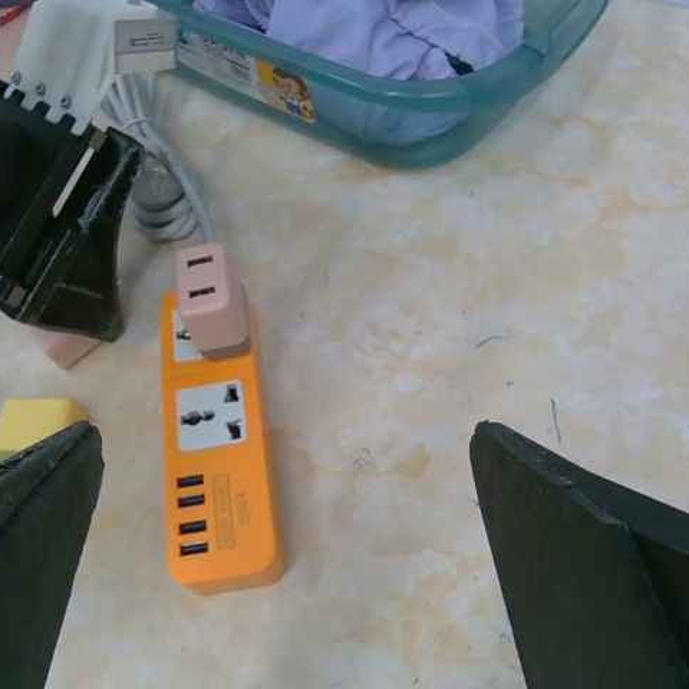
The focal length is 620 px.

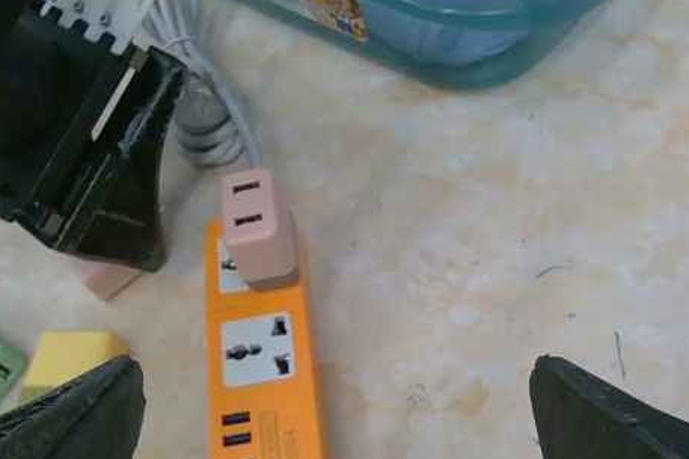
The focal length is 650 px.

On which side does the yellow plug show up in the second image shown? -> Left.
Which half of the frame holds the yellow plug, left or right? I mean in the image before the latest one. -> Left.
